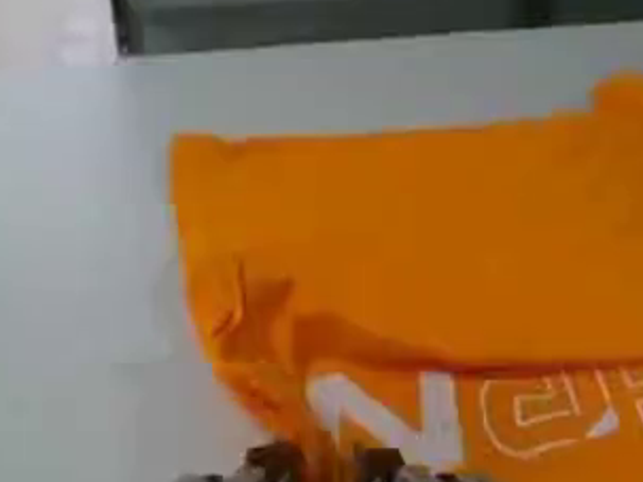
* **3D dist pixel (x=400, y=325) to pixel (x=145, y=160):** 23.0cm
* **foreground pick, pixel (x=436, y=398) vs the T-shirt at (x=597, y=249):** pixel (x=436, y=398)
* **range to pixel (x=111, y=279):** 35.2cm
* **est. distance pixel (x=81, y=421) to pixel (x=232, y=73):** 40.2cm
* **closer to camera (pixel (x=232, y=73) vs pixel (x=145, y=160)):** pixel (x=145, y=160)
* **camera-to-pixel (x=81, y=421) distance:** 27.0cm
